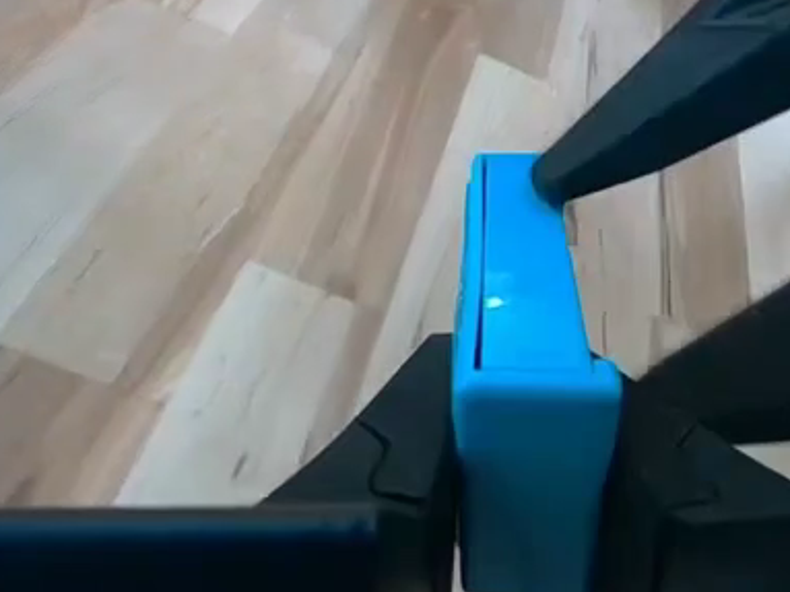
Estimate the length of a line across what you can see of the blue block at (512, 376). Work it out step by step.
Real span ≈ 1.8 cm
Edges: (452, 376), (621, 376)
Span in pixels = 621 − 452 = 169 px
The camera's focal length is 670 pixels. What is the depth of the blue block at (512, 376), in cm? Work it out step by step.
Depth = focal length × real span ÷ span in pixels = 670 × 1.8 ÷ 169 = 7.1 cm
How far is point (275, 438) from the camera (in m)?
0.17
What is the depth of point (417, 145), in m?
0.25
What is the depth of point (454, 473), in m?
0.07
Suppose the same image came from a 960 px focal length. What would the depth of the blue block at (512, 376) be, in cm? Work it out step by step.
Depth = focal length × real span ÷ span in pixels = 960 × 1.8 ÷ 169 = 10.2 cm
